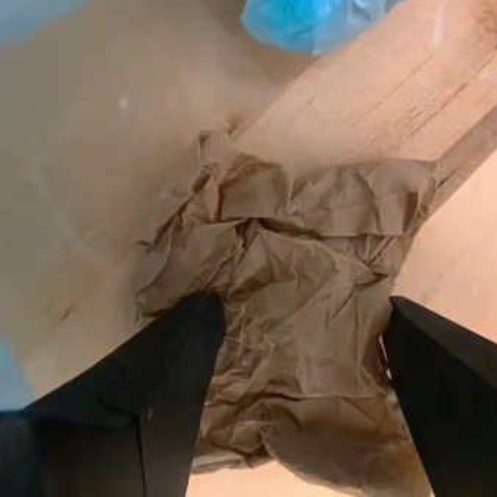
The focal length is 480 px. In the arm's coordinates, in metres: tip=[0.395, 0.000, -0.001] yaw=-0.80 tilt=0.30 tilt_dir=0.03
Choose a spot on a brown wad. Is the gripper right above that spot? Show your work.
Brown wad: pixel (293, 291)
Going straight down, the gripper lands at: (295, 320)
Error right in the picture ≈ -0.006 m
Error up in the picture ≈ 0.011 m
Picture right, in the arm's axes = (cos(yaw), sin(yaw)) = (cos(-0.80), sin(-0.80)) = (0.697, -0.717)
Picture up, in the arm's axes = (-sin(yaw), cos(yaw)) = (0.717, 0.697)
Move = error right × picture right + error up × picture up = -0.006 × (0.697, -0.717) + 0.011 × (0.717, 0.697) = (0.004, 0.012) m
New position = tip + move = (0.395, 0.000) + (0.004, 0.012) = (0.399, 0.012) m
Length of the move = √(0.004² + 0.012²) = 0.013 m
Lined up (within 0.02 m)? 0.013 < 0.02, so yes
